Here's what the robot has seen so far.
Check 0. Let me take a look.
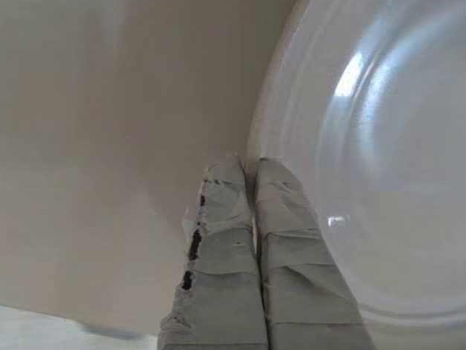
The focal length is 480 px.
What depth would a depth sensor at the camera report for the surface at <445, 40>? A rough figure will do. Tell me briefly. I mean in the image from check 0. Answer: 176 millimeters from the camera.
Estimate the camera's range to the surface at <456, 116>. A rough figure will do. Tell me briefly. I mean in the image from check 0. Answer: About 190 millimeters from the camera.
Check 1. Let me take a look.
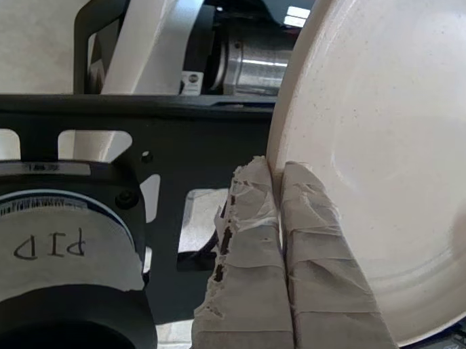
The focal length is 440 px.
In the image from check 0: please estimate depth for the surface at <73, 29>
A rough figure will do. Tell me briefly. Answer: Depth: 144 millimeters.
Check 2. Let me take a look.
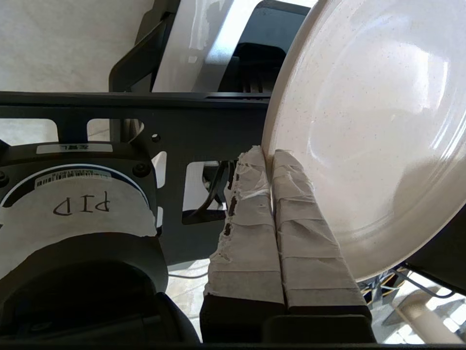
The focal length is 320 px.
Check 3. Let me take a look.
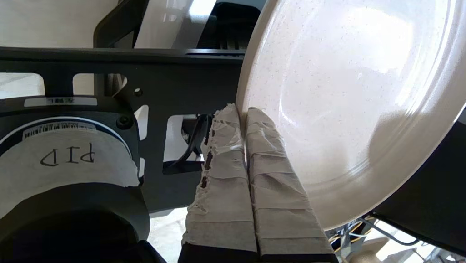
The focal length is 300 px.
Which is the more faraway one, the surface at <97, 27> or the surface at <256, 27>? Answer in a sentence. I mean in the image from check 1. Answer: The surface at <256, 27> is farther.
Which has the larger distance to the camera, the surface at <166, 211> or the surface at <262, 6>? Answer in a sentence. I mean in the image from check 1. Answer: The surface at <262, 6> lies farther out.
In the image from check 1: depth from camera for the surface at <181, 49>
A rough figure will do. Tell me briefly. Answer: 596 millimeters, roughly.
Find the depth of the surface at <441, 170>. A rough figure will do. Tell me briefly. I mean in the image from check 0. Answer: Approximately 197 millimeters.
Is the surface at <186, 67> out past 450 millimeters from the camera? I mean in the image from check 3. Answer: No
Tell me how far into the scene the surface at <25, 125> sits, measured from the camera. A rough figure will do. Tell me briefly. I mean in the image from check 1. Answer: About 196 millimeters from the camera.
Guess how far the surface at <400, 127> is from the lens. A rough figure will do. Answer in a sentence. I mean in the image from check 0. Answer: The depth is 185 millimeters.
